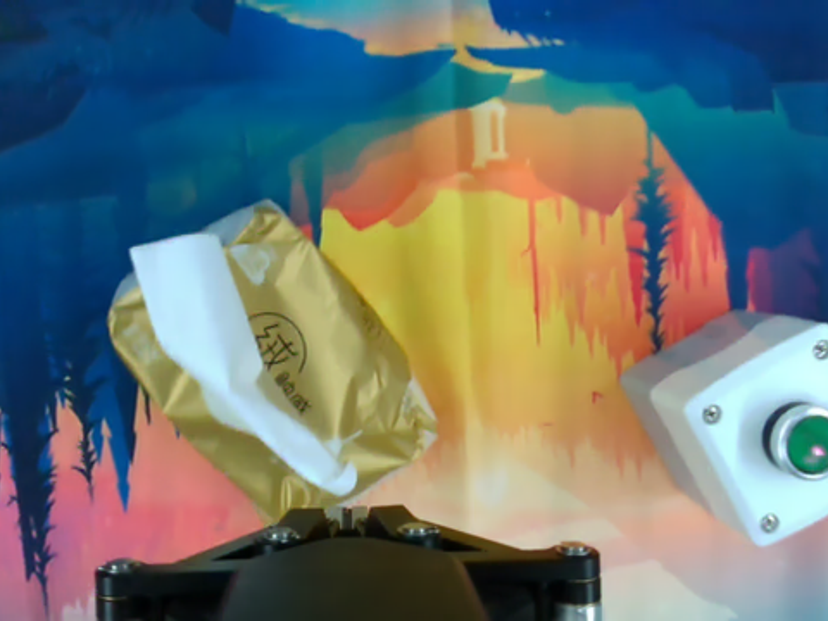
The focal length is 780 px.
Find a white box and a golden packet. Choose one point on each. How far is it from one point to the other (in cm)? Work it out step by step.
White box: pixel (761, 423), depth ~ 31.5 cm
Golden packet: pixel (269, 373), depth ~ 32.1 cm
Gap across the image ~ 20.0 cm
Depth gap = 32.1 - 31.5 = 0.6 cm
Total distance = sqrt(gap across the image**2 + depth gap**2) = sqrt(20.0**2 + 0.6**2) = 20.0 cm
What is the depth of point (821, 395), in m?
0.32
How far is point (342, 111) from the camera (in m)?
0.37
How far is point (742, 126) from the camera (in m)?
0.38
